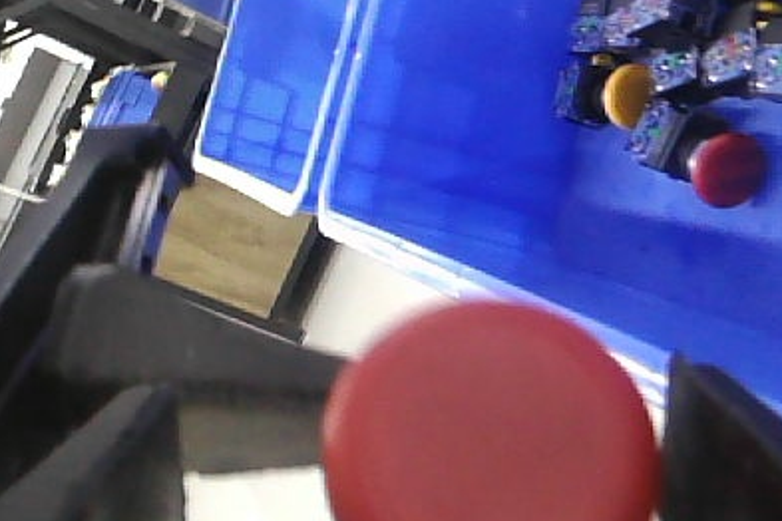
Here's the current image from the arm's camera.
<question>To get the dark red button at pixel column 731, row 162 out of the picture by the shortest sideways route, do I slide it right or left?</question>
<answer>right</answer>
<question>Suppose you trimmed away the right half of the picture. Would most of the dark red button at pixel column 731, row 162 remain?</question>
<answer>no</answer>
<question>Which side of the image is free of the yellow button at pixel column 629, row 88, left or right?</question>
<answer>left</answer>
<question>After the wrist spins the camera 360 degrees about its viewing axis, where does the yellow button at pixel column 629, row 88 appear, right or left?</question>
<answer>right</answer>
